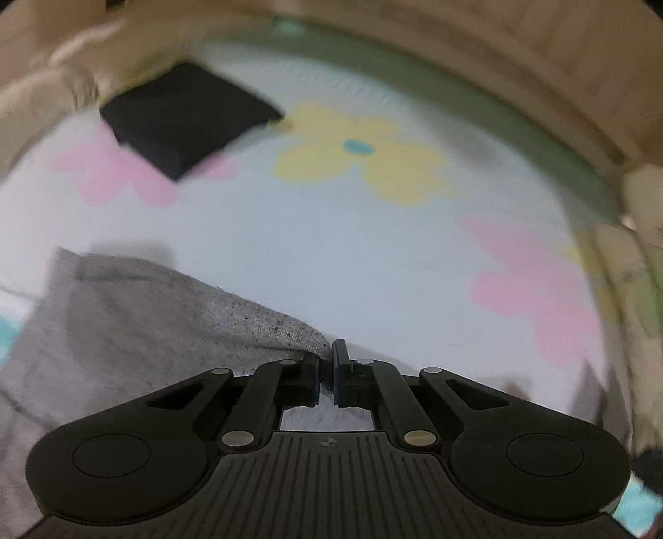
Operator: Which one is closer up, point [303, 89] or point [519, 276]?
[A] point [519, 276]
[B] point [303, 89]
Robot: A
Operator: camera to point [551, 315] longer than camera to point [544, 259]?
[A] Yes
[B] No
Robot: B
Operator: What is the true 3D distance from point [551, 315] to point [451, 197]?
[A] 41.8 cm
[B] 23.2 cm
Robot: B
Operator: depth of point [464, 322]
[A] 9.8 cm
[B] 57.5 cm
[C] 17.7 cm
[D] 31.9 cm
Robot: D
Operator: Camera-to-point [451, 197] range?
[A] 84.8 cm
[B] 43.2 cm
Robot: B
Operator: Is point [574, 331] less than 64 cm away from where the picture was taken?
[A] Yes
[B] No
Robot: A
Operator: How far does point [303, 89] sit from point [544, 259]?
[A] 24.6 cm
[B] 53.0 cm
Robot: B
